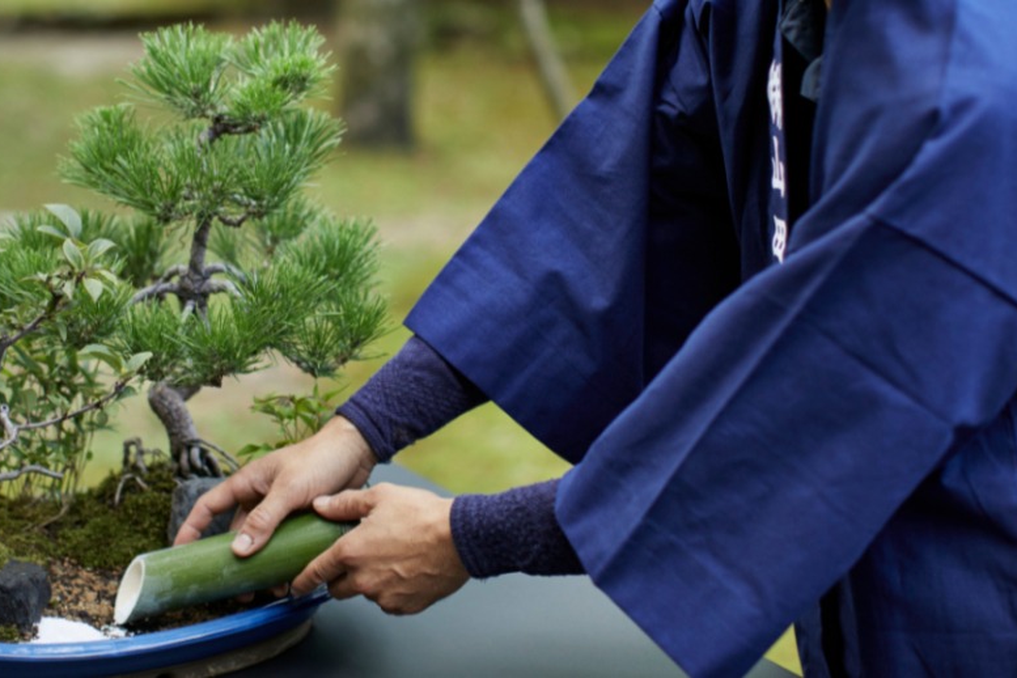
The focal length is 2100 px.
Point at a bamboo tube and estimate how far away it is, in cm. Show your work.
Position in the image: (219, 568)
Endpoints: (114, 602), (352, 525)
Apparent span = √((352 − 114)² + (602 − 525)²) = 250 px
Physical span ≈ 20.0 cm
Depth = focal length × physical span / apparent span = 2100 × 20.0 / 250 = 168.0 cm
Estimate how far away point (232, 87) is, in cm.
180.9
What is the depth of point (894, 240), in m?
1.437
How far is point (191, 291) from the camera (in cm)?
187.5
